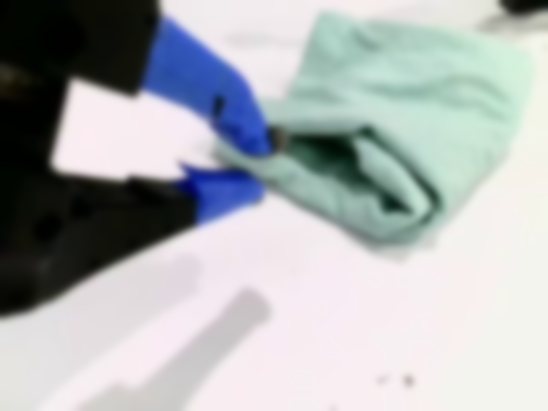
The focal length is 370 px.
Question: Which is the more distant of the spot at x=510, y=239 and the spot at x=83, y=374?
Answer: the spot at x=510, y=239

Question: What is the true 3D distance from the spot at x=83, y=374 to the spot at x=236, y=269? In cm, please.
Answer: 6.9 cm

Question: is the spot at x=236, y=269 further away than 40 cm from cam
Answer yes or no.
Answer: no

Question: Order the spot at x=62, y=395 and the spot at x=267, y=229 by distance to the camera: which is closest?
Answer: the spot at x=62, y=395

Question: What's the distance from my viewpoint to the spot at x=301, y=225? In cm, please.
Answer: 18.9 cm

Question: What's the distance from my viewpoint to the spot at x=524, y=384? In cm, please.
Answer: 12.4 cm

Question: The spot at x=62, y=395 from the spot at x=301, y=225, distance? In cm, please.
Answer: 11.8 cm

